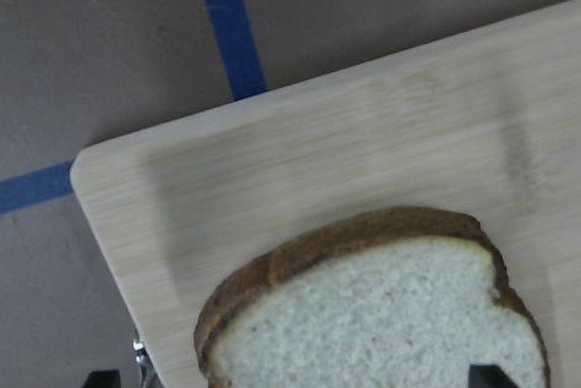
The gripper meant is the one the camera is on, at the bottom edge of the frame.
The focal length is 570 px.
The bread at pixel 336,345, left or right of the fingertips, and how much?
right 1.4 centimeters
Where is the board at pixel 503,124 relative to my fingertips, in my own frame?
right 5.8 centimeters / up 7.3 centimeters / forward 0.2 centimeters
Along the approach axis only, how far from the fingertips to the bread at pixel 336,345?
roughly 0.8 centimeters
